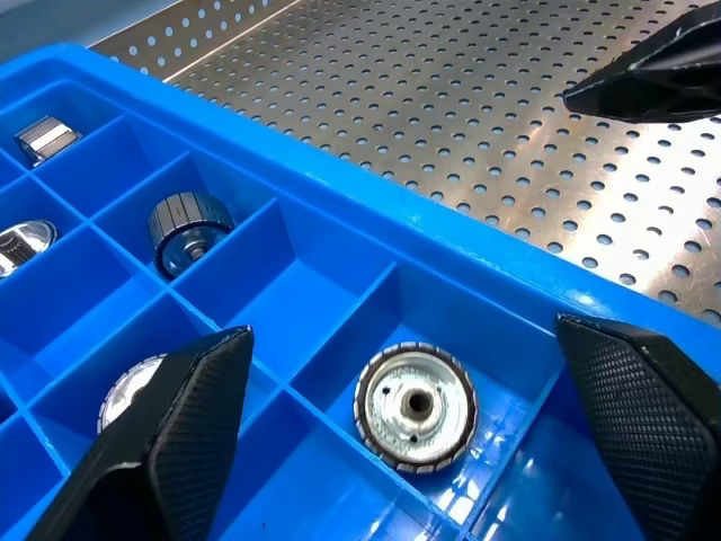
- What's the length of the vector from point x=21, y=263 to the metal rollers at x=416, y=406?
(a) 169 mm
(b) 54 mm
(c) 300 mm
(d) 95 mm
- a
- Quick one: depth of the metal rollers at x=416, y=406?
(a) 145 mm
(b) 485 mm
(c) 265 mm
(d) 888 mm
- a
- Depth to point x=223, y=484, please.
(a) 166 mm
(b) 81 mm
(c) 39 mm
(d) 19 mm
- b
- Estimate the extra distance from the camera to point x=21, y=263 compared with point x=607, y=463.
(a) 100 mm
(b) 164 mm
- a
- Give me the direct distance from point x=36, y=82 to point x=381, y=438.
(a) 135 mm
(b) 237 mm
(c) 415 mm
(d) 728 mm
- b
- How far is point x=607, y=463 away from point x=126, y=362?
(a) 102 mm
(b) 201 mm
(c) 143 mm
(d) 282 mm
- c
